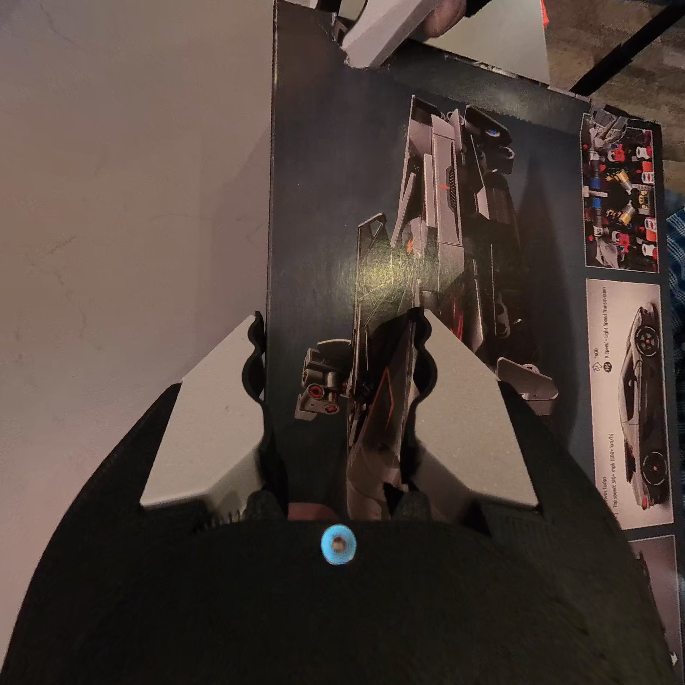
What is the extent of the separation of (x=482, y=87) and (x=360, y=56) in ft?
0.243

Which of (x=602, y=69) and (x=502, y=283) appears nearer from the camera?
(x=502, y=283)

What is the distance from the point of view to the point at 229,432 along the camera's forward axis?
7.3cm

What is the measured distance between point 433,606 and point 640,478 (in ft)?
0.723

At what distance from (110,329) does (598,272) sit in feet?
0.969

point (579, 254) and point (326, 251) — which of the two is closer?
point (326, 251)

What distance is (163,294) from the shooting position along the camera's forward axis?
0.579ft

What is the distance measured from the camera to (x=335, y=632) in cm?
4.0

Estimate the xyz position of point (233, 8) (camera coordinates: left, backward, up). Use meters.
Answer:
(0.074, -0.197, 0.226)

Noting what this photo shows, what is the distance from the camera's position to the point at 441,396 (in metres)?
0.084

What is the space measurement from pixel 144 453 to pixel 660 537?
0.281 metres

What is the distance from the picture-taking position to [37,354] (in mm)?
158

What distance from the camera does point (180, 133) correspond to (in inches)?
7.24

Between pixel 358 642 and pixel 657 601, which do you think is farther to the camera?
pixel 657 601

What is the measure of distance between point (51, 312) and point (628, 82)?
2324 millimetres

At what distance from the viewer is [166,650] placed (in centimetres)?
3.9

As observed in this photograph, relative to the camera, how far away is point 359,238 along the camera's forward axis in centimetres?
14.1

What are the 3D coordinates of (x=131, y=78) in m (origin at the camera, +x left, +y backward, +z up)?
(0.130, -0.178, 0.162)

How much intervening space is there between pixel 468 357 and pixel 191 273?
167 millimetres

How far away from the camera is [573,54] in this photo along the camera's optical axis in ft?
4.274

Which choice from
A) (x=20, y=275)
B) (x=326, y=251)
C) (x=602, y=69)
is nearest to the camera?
(x=326, y=251)

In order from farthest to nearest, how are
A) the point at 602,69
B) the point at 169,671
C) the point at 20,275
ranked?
the point at 602,69, the point at 20,275, the point at 169,671

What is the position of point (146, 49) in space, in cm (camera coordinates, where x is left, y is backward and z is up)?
(12.2, -18.1, 18.3)
